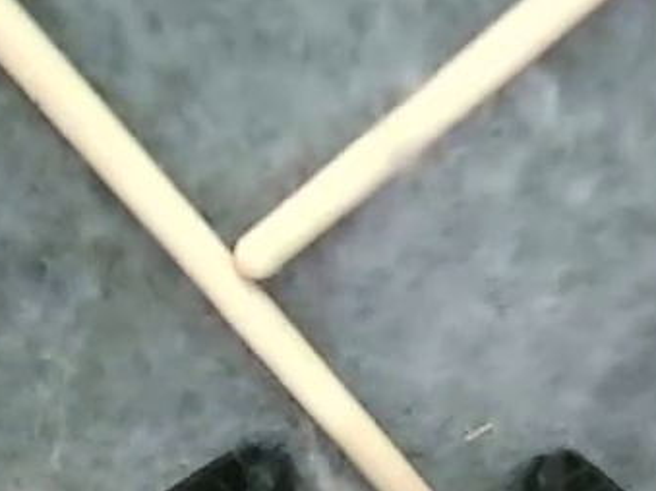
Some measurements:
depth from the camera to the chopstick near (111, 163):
4 inches.
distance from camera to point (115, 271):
4 inches.
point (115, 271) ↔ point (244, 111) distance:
1 inch.
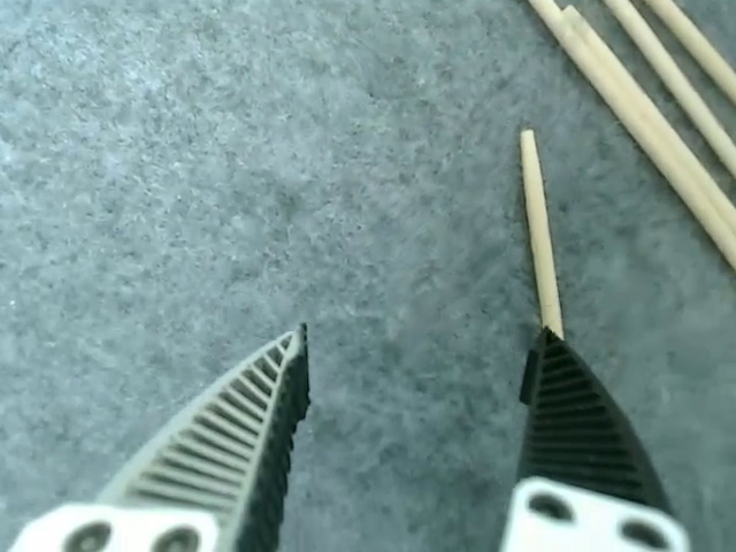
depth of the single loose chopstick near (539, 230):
6 inches.
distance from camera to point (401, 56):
6 inches.
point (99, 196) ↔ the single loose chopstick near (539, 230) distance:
5 inches.
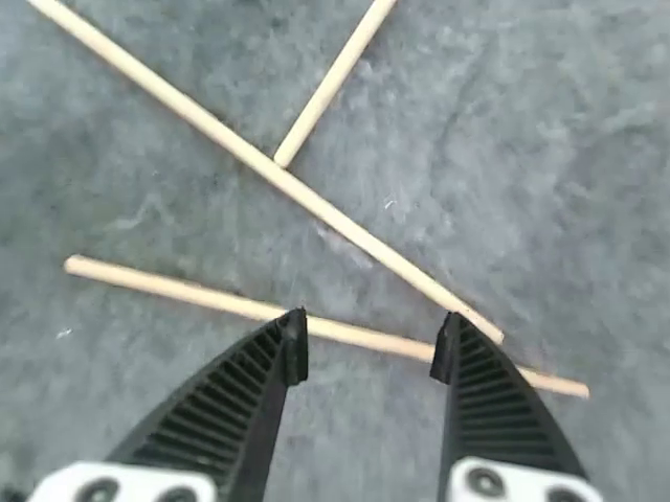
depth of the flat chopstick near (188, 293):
7 inches.
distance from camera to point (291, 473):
7 inches.
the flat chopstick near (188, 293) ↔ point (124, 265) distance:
1 inch.
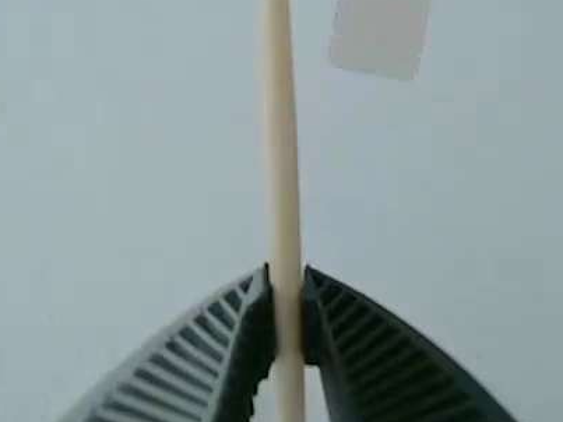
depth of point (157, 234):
14 inches.
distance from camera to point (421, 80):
15 inches.
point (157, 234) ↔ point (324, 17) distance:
6 inches.
